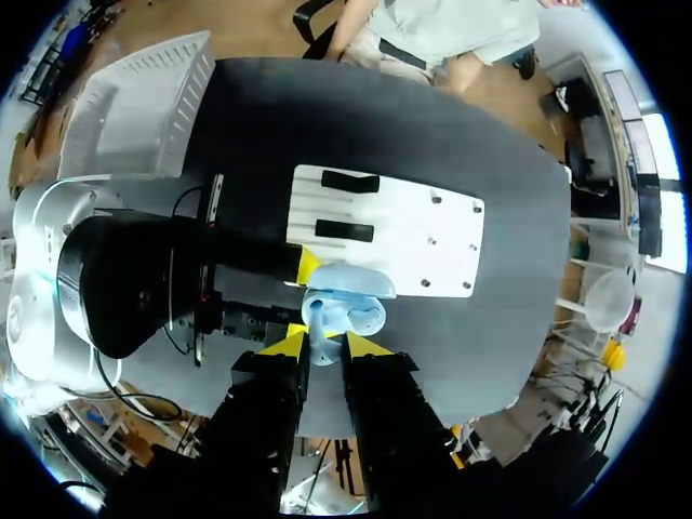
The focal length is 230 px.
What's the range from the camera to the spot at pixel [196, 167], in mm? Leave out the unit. 274
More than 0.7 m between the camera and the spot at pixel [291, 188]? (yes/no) no
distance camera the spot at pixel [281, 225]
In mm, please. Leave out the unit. 295
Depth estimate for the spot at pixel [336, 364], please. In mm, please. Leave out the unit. 325
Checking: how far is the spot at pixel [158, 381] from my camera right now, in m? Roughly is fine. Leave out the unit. 0.30
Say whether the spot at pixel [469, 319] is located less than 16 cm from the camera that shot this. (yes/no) no
